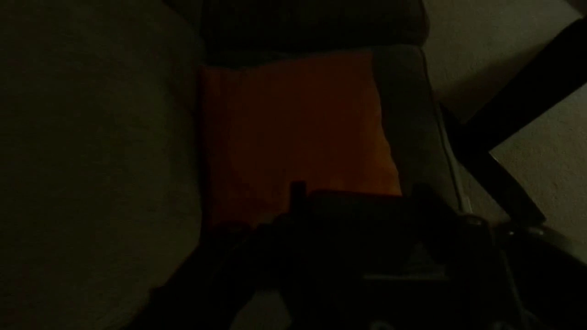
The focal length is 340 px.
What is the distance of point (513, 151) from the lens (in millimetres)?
1220

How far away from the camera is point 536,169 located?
47.17 inches

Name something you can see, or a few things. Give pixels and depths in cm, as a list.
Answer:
- orange pillow [294, 128]: 62.4 cm

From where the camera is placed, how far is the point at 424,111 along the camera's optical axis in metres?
0.798

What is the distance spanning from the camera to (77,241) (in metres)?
0.390

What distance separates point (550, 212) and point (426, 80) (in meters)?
0.725

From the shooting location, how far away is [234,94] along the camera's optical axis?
26.11 inches

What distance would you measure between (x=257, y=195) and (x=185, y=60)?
0.320 m

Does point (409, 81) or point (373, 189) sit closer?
point (373, 189)

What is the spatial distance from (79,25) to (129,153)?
18.8cm

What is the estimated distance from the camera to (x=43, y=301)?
1.174 ft

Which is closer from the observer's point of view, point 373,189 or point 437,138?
point 373,189

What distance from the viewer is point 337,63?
694 millimetres

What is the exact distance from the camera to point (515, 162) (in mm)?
1207

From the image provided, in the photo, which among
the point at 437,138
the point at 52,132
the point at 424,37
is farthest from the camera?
the point at 424,37

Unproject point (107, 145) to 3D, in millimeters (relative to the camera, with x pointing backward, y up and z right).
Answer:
(-448, 28, -251)

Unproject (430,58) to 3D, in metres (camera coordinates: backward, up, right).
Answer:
(-1.270, 0.408, 0.510)

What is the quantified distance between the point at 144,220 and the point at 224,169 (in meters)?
0.181
